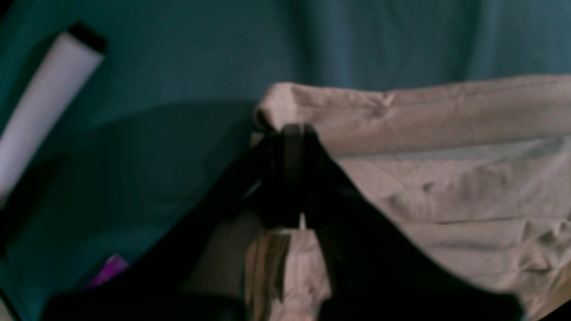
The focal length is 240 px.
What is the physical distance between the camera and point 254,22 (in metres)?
0.127

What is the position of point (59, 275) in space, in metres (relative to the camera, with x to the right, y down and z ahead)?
(-0.142, 0.070, 0.147)

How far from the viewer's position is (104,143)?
13.0 centimetres

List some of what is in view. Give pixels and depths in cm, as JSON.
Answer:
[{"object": "T-shirt", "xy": [446, 179], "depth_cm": 17.5}]

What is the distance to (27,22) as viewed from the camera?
0.357ft

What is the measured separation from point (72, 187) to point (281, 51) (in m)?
0.139

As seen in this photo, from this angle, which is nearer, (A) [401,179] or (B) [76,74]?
(B) [76,74]

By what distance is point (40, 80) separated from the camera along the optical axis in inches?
4.53

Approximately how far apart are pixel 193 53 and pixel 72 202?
10.9 cm

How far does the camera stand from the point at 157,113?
0.130 meters

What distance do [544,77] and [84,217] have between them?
31.1 cm

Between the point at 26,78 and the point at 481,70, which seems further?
the point at 481,70

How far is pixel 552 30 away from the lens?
0.157 meters

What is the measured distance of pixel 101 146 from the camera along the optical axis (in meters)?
0.130

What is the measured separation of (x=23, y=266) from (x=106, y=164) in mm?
85

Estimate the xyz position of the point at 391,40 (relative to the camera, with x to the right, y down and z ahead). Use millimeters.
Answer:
(59, -72, 142)

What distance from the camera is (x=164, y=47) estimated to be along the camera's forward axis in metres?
0.122
